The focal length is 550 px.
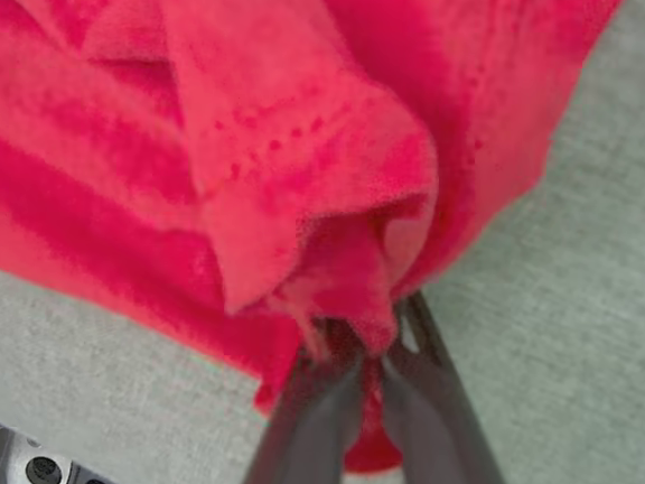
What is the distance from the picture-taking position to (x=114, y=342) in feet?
0.444

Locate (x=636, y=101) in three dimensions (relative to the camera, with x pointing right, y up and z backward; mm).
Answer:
(54, 24, -90)

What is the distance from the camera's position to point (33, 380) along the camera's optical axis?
147mm

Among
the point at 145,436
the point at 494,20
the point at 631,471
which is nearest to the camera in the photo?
the point at 494,20

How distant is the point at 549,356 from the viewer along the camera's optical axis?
0.105 meters

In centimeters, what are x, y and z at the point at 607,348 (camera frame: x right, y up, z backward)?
(5.5, -2.1, -10.2)

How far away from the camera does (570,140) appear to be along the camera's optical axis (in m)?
0.094

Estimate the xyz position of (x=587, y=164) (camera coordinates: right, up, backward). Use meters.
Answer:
(0.047, 0.014, -0.094)

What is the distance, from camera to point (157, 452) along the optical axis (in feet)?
0.475

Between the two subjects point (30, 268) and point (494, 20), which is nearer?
point (494, 20)

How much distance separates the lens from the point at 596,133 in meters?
0.093

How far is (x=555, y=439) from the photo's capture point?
0.109m

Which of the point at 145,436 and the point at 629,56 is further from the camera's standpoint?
the point at 145,436

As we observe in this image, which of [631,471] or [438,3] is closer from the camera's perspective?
[438,3]

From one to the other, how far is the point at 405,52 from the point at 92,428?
12.4 cm

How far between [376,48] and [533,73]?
26mm

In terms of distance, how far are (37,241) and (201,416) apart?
55 mm

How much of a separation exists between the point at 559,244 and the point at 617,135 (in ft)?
0.071

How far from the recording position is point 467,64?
0.286 ft

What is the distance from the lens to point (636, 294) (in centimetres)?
9.9

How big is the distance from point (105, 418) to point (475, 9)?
130 mm

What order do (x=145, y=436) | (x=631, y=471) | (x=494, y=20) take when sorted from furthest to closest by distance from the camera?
(x=145, y=436) → (x=631, y=471) → (x=494, y=20)

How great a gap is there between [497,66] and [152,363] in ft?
0.333
